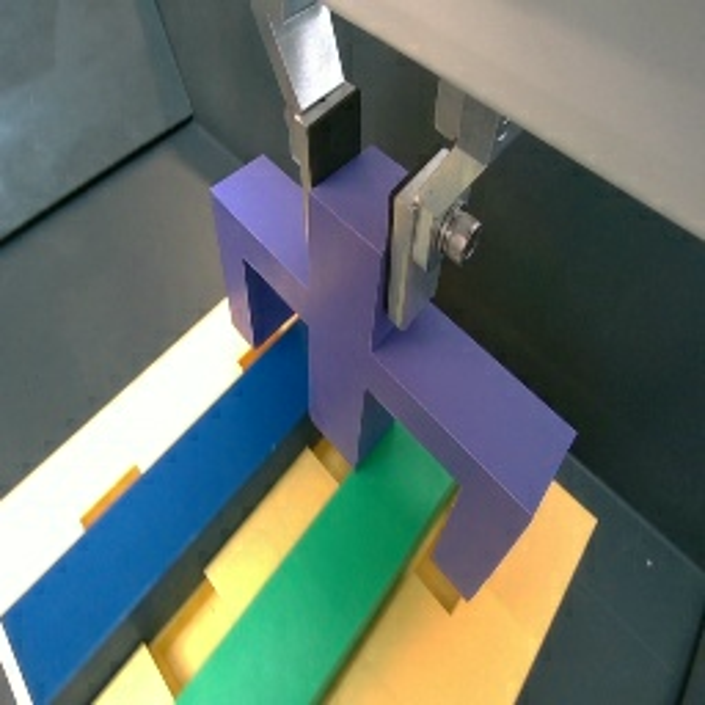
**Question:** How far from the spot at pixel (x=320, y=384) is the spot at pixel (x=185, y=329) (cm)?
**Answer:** Roughly 19.3 centimeters

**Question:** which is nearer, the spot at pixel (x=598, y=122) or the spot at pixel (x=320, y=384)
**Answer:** The spot at pixel (x=598, y=122)

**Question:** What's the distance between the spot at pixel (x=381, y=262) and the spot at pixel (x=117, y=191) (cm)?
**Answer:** Roughly 38.5 centimeters

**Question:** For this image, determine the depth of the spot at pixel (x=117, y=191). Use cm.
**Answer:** Roughly 41.6 centimeters

